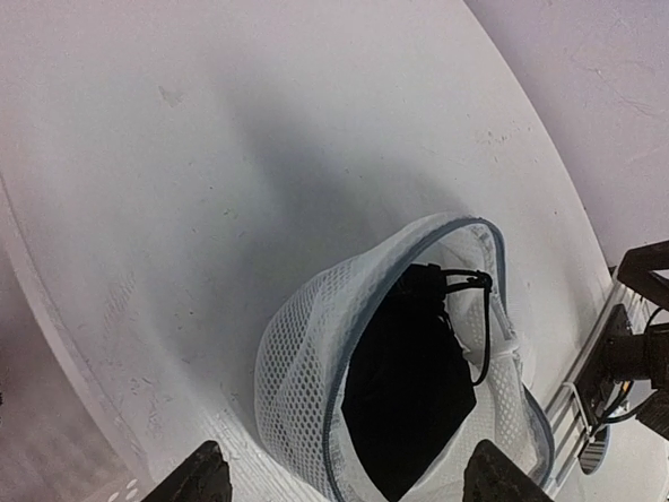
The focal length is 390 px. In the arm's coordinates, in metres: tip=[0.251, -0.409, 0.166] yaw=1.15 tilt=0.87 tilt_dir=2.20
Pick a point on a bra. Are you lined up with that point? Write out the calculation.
Bra: pixel (407, 395)
Going straight down, the gripper lands at: (224, 409)
Gap right in the image ≈ 0.087 m
Gap up in the image ≈ 0.013 m
Image right, in the arm's axes = (cos(yaw), sin(yaw)) = (cos(1.15), sin(1.15)) = (0.408, 0.913)
Image up, in the arm's axes = (-sin(yaw), cos(yaw)) = (-0.913, 0.408)
Move = gap right × image right + gap up × image up = 0.087 × (0.408, 0.913) + 0.013 × (-0.913, 0.408) = (0.024, 0.085) m
New position = tip + move = (0.251, -0.409) + (0.024, 0.085) = (0.275, -0.324) m
Distance to move = √(0.024² + 0.085²) = 0.088 m
Lined up (within 0.02 m)? 0.088 ≥ 0.02, so no
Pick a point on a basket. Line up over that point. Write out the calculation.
Basket: pixel (69, 498)
Going straight down, the gripper lands at: (224, 409)
Gap right in the image ≈ -0.100 m
Gap up in the image ≈ -0.065 m
Image right, in the arm's axes = (cos(yaw), sin(yaw)) = (cos(1.15), sin(1.15)) = (0.408, 0.913)
Image up, in the arm's axes = (-sin(yaw), cos(yaw)) = (-0.913, 0.408)
Move = gap right × image right + gap up × image up = -0.100 × (0.408, 0.913) + (-0.065) × (-0.913, 0.408) = (0.019, -0.118) m
New position = tip + move = (0.251, -0.409) + (0.019, -0.118) = (0.270, -0.527) m
Distance to move = √(0.019² + (-0.118)²) = 0.120 m
Lined up before moving (within 0.02 m)? 0.120 ≥ 0.02, so no
